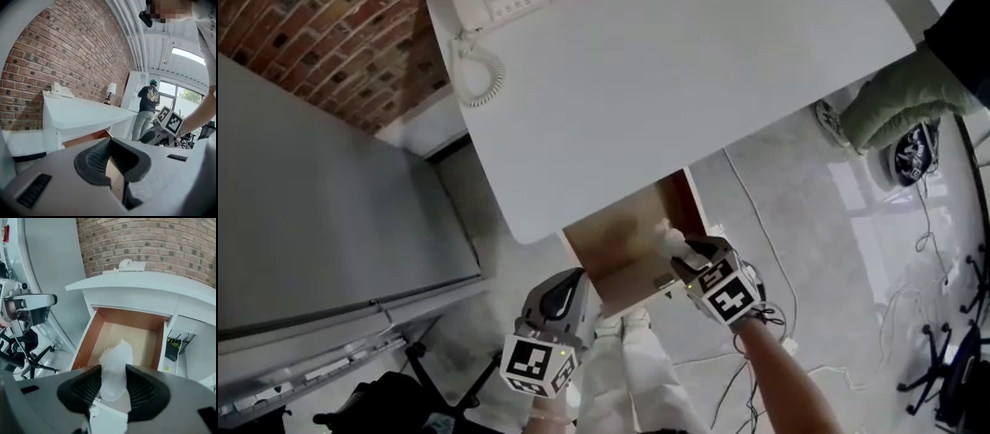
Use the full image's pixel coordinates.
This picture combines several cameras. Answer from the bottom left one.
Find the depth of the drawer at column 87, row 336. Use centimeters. 31.5 centimeters
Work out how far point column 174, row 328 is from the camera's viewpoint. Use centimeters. 59.0 centimeters
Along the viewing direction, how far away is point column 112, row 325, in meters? 0.393 meters
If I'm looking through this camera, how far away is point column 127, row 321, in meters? 0.324 meters
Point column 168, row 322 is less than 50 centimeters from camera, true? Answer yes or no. yes
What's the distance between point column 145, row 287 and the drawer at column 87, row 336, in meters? 0.273 meters
